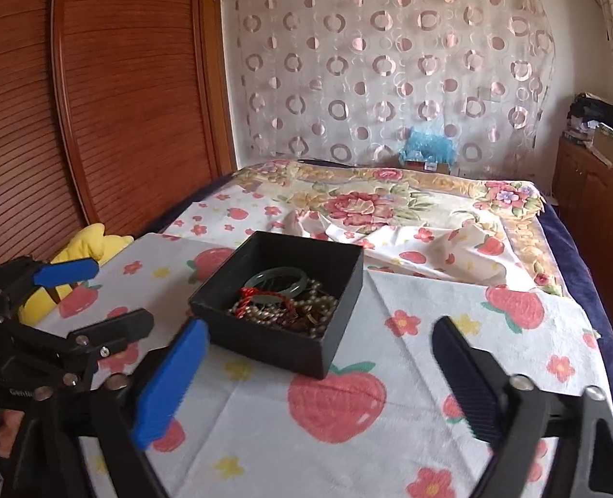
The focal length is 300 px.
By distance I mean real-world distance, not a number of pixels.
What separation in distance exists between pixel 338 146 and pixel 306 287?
1.918 metres

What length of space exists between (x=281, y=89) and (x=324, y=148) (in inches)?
21.81

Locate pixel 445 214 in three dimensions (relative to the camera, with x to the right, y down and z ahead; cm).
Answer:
(50.8, -12.2, 100.0)

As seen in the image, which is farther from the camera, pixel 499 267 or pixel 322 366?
pixel 499 267

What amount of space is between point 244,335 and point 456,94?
1.993 metres

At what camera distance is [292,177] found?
1358mm

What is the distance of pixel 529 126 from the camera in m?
1.430

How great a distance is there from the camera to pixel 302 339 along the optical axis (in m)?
0.208

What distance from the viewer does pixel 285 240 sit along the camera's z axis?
12.84 inches

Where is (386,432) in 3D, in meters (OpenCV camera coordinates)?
(0.058, 0.137, 0.187)

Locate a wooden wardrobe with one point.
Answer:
(79, 83)

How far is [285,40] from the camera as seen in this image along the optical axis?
5.672 ft

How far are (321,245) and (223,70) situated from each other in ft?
7.385

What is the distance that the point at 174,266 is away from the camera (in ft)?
1.294

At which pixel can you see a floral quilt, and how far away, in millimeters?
(369,204), 1120 millimeters

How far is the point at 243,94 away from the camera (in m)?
2.063

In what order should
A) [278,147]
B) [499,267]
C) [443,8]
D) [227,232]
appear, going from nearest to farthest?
[499,267] → [227,232] → [443,8] → [278,147]

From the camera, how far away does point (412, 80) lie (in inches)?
64.48

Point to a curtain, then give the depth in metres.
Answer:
(393, 59), 1.591 metres

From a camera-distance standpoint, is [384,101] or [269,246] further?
[384,101]
